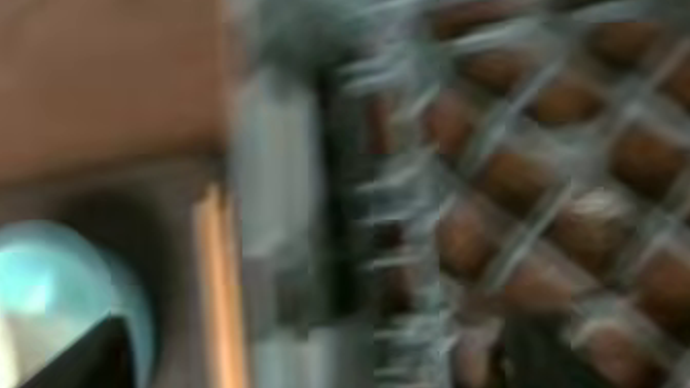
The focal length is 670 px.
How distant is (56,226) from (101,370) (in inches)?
13.49

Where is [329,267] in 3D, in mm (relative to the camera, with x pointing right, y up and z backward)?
(-7, -30, -277)

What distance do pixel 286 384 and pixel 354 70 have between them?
0.158 meters

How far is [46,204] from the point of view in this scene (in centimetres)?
39.7

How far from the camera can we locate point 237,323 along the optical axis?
1.121ft

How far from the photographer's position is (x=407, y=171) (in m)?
0.312

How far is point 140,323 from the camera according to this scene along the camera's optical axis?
34.5cm

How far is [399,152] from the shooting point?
316 millimetres

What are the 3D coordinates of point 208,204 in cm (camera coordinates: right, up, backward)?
(-7.4, -0.5, -35.6)

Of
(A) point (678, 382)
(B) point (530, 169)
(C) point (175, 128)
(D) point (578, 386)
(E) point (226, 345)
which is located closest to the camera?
(D) point (578, 386)

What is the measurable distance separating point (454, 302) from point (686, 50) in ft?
0.476

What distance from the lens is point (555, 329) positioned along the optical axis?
0.292 meters

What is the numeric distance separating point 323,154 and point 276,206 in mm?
56

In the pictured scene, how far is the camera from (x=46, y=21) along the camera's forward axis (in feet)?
1.378

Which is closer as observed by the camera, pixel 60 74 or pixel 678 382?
pixel 678 382

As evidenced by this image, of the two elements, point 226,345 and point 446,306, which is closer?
point 446,306

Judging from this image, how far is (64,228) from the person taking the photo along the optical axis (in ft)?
1.278

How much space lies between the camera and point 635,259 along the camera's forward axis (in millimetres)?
285

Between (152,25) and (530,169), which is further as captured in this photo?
(152,25)

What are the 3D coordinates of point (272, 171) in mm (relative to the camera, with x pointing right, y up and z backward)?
(-27, 9, -245)

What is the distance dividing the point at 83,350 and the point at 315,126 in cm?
21.2

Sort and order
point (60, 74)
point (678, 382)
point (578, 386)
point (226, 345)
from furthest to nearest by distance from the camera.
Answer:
point (60, 74), point (226, 345), point (678, 382), point (578, 386)

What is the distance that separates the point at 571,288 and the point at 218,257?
0.561 ft
